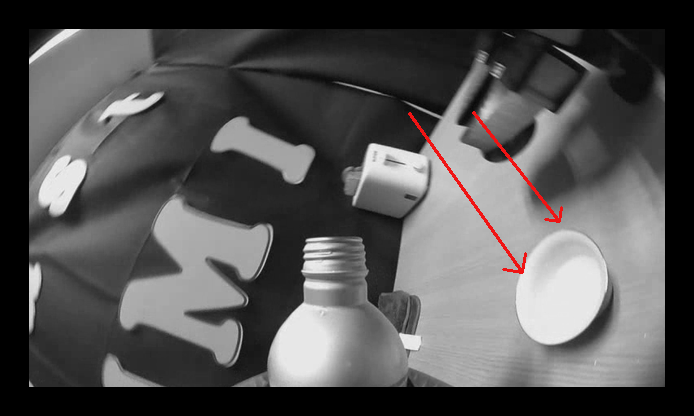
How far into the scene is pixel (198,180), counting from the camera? approximately 55.8 cm
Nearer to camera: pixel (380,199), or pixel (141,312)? pixel (141,312)
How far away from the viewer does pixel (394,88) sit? approximately 71.6 cm
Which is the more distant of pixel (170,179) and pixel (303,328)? pixel (170,179)
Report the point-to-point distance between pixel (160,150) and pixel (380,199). approximately 61.3 cm
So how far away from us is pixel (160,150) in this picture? approximately 57.5 cm
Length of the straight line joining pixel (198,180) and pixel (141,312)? approximately 36.6 cm
